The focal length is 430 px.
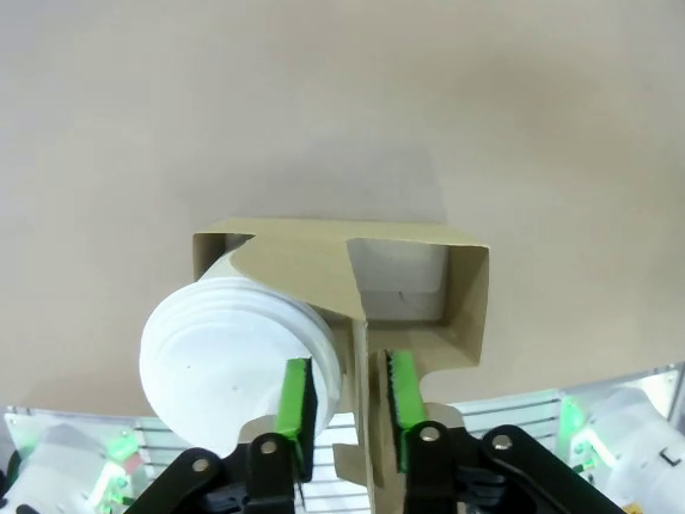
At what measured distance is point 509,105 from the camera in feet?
1.075

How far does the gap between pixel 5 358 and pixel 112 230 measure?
0.197 meters

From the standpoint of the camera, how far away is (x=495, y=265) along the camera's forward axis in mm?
353

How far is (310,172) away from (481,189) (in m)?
0.139

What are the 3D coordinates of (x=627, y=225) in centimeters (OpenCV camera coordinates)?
(27.4, -3.2, 35.4)

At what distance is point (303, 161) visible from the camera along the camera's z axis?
12.87 inches

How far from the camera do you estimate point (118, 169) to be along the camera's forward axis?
0.317 metres

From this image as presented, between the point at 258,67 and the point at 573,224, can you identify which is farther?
the point at 573,224

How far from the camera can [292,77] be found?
314mm

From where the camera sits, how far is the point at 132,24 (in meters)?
0.295

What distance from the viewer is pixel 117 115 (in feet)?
1.013

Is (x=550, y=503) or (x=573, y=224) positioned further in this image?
(x=573, y=224)

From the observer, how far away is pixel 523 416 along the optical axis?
1.887 feet

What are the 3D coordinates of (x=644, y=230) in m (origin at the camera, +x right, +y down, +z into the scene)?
(0.300, -0.029, 0.357)

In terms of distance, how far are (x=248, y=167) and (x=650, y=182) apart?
0.378 metres

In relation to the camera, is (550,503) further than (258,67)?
No

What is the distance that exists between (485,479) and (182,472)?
0.074 meters

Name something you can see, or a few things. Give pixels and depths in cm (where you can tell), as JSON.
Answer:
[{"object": "white cup", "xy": [228, 365]}, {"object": "carrier", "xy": [466, 301], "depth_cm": 32.0}]
